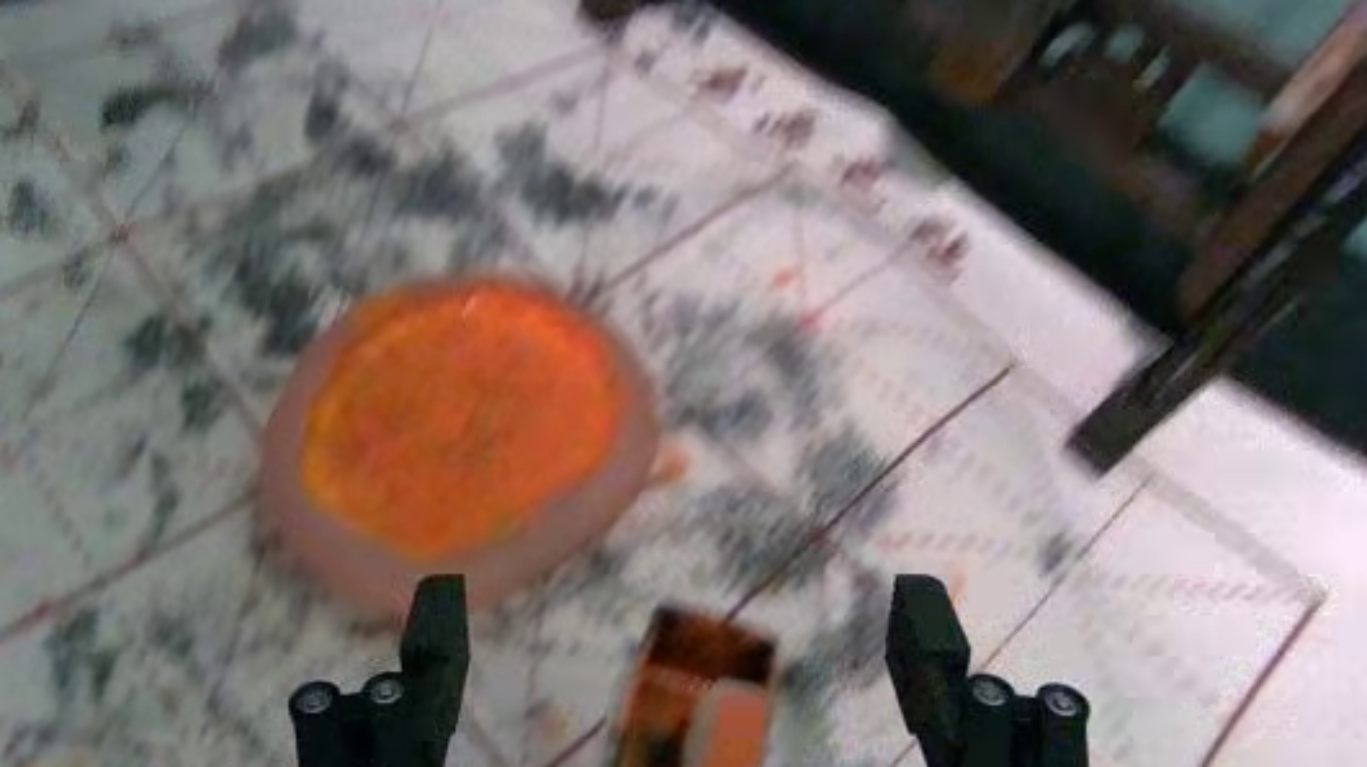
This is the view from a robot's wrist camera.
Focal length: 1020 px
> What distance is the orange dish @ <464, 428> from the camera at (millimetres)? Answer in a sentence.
Relative to the camera, the orange dish @ <464, 428> sits at a depth of 265 mm.
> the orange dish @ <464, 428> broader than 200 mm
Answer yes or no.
No
